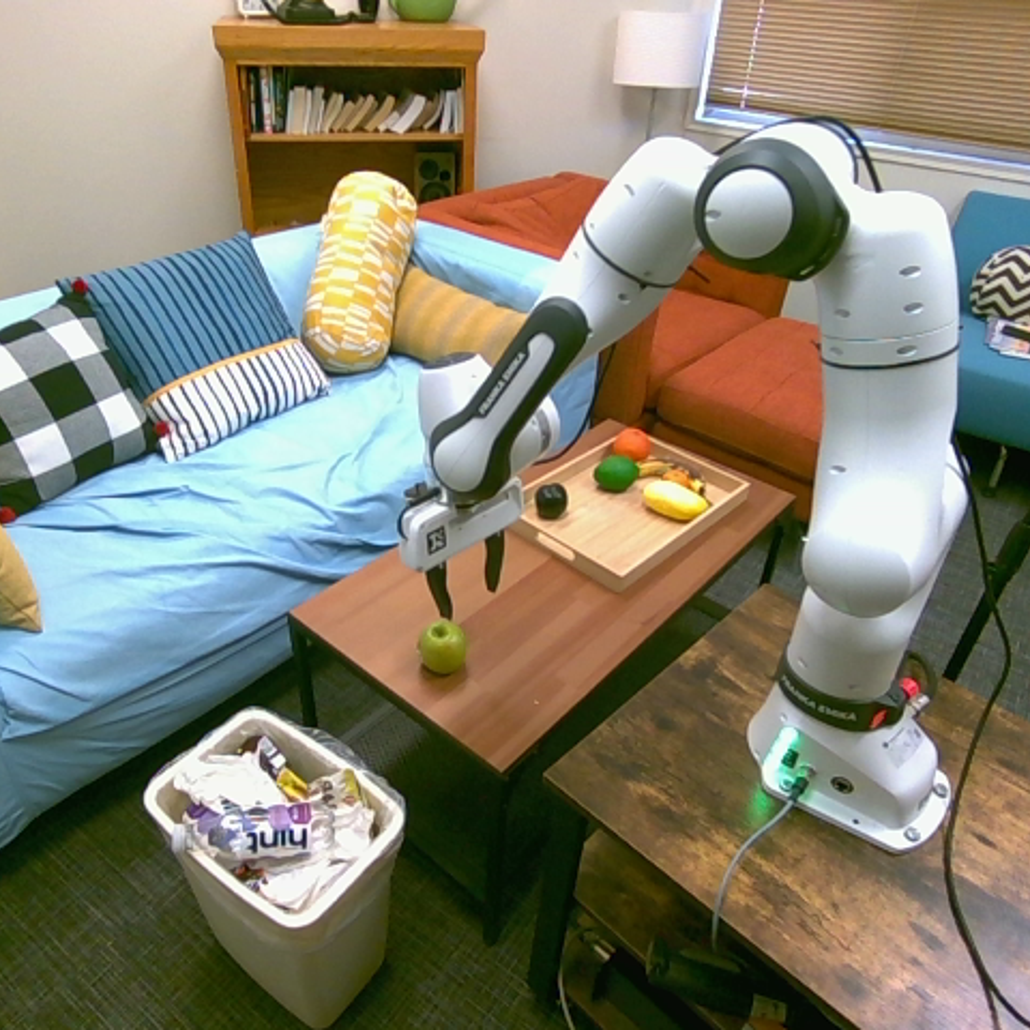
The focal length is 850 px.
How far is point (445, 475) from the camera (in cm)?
93.9
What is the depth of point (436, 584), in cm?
113.1
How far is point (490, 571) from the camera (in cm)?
119.6
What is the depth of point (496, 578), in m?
1.196
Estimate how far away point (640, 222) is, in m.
0.777
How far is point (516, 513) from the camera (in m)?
1.174
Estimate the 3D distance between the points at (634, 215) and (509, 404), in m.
0.216
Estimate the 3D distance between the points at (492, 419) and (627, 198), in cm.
25.0
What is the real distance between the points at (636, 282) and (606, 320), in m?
0.045
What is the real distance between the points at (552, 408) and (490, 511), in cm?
19.4
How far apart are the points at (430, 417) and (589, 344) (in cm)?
25.7
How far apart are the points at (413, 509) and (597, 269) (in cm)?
38.2
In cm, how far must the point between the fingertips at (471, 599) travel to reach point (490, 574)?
4.6
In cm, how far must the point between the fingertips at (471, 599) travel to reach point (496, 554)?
7.2
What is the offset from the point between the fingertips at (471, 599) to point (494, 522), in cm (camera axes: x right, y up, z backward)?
3.1, 10.8, 3.8
